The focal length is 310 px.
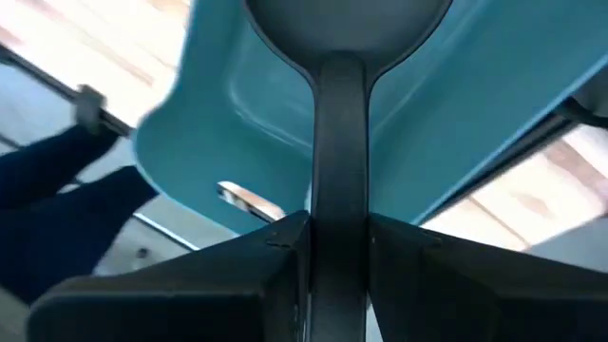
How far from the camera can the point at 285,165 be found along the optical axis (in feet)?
0.975

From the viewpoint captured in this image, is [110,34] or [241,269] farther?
[110,34]

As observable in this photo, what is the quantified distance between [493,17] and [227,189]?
22.7 centimetres

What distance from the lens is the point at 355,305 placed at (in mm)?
91

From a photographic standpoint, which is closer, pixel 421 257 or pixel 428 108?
pixel 421 257

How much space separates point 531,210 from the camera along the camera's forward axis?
0.308 m

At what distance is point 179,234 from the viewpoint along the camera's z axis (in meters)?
1.690

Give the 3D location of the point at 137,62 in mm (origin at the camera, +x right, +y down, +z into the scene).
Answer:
(-164, -110, 302)

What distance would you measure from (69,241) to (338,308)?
0.768m

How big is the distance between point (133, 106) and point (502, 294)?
376mm

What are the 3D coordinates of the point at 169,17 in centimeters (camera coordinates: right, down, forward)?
(-11.8, -13.8, 27.0)

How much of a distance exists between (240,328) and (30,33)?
1.353 ft

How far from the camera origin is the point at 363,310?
0.091 meters

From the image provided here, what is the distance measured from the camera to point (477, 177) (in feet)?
0.976

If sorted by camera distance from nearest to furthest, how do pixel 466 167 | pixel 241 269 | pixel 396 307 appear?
1. pixel 241 269
2. pixel 396 307
3. pixel 466 167

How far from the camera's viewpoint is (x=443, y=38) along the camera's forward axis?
0.766 feet

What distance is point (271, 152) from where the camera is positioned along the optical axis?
0.990 feet

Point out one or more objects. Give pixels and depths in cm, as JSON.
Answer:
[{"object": "black spoon", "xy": [339, 142], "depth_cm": 10.1}]
